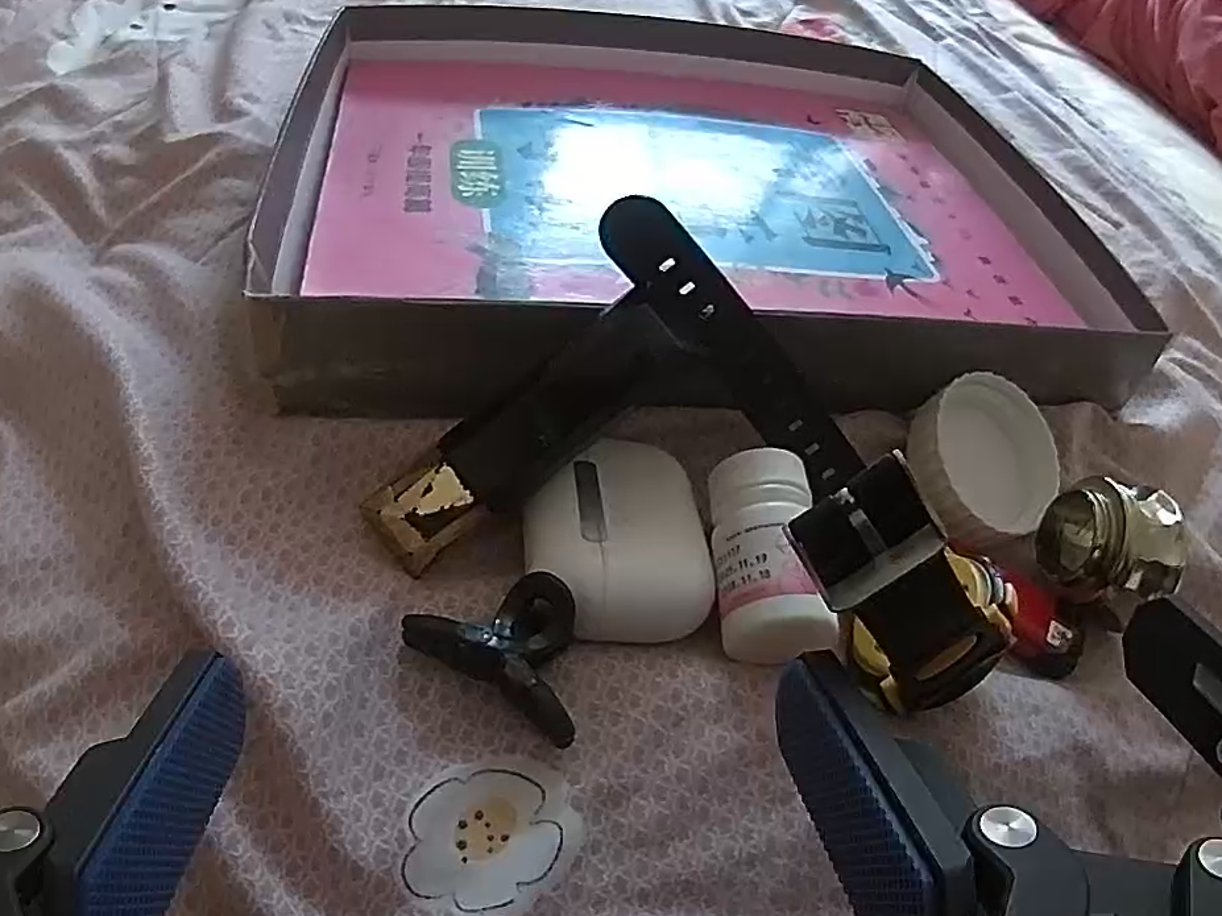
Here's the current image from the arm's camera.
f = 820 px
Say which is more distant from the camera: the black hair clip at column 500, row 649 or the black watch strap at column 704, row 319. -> Farther: the black watch strap
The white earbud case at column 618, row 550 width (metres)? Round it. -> I'd estimate 0.04 m.
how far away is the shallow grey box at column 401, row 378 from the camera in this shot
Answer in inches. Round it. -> The shallow grey box at column 401, row 378 sits about 8 in away.
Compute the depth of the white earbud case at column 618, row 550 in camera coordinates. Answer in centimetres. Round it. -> Roughly 18 cm from the viewpoint.
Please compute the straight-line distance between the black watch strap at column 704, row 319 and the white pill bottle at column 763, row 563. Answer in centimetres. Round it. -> Looks like 6 cm.
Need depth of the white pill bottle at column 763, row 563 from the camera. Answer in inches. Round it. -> Depth: 7 in.
